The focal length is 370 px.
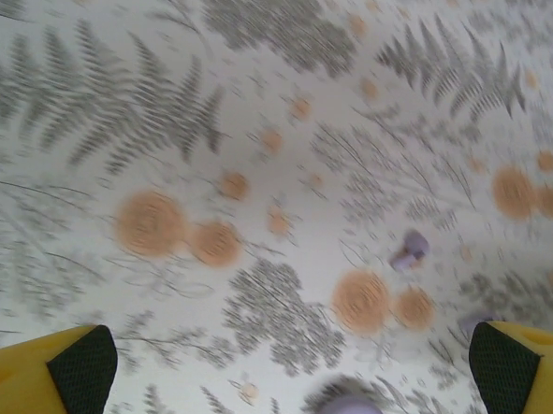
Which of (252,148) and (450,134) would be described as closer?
(252,148)

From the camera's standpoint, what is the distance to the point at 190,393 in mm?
208

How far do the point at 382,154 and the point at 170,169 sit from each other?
6.13 inches

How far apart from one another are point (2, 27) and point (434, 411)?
37.2 centimetres

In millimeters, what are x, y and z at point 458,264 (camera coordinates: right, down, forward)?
(139, 44, 275)

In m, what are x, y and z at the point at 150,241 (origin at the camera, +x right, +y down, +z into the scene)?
(-0.076, 0.021, 0.220)

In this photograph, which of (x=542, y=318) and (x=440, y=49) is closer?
(x=542, y=318)

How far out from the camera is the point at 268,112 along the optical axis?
0.852ft

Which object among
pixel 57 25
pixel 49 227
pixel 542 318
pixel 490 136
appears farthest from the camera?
pixel 490 136

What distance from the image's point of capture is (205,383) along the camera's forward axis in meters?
0.211

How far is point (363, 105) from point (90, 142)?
0.640ft

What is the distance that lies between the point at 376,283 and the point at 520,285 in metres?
0.131

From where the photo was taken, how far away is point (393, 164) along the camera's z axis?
0.278m

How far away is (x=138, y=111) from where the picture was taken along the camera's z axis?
0.772 feet

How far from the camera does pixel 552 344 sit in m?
0.077

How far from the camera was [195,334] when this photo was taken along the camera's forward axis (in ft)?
0.708

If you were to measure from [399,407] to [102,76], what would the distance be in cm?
29.1

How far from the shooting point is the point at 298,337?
23.1cm

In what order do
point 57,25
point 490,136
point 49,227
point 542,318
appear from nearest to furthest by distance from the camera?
1. point 49,227
2. point 57,25
3. point 542,318
4. point 490,136

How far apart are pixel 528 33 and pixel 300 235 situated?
32.3cm

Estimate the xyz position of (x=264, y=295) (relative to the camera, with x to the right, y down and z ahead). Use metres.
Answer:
(-0.008, 0.056, 0.231)

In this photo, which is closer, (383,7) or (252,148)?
(252,148)

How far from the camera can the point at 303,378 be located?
0.227 m
